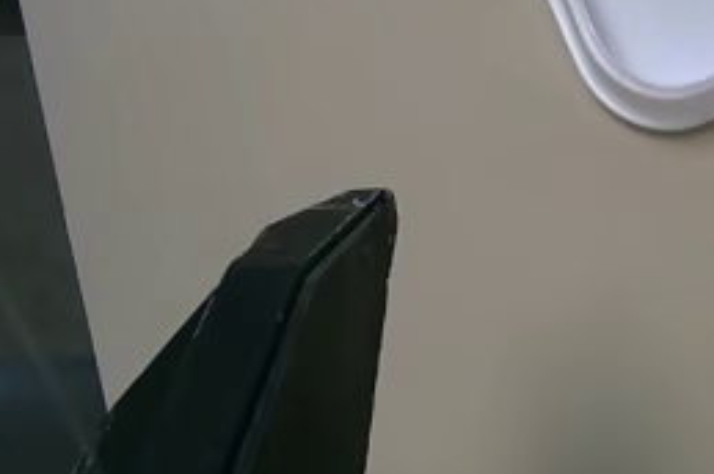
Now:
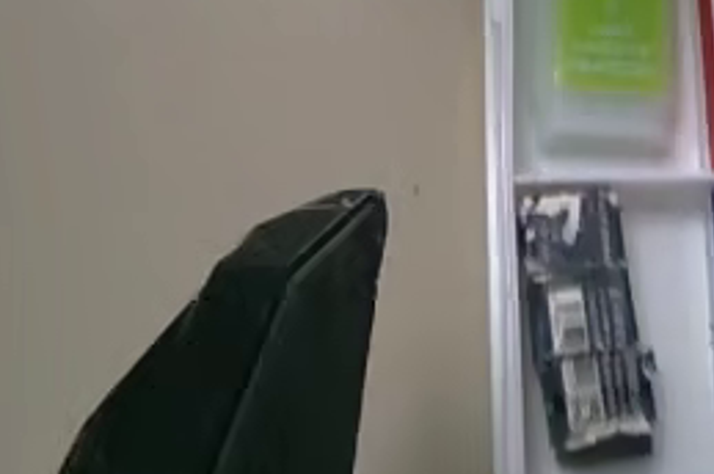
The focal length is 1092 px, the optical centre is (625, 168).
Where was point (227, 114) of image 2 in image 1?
out of view
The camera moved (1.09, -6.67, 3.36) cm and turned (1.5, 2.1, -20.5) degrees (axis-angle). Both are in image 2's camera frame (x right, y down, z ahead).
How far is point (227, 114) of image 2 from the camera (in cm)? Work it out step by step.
Same point in image 1: out of view, so can't triangulate
Depth ≈ 18.6 cm
